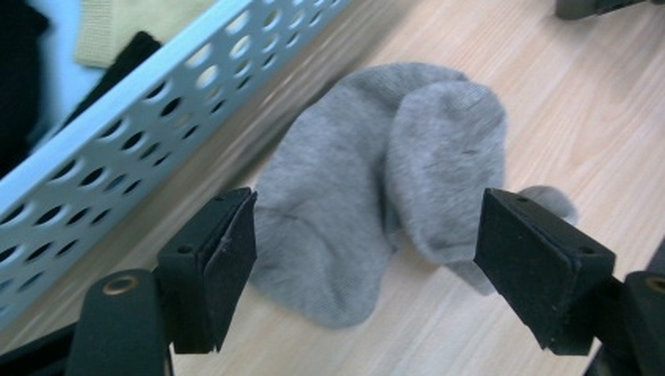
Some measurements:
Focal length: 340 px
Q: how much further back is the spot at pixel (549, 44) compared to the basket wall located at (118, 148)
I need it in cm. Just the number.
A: 10.6
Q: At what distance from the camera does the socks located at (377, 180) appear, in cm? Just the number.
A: 15.3
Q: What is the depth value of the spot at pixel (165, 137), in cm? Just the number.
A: 11.8
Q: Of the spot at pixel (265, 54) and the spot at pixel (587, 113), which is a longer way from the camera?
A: spot at pixel (587, 113)
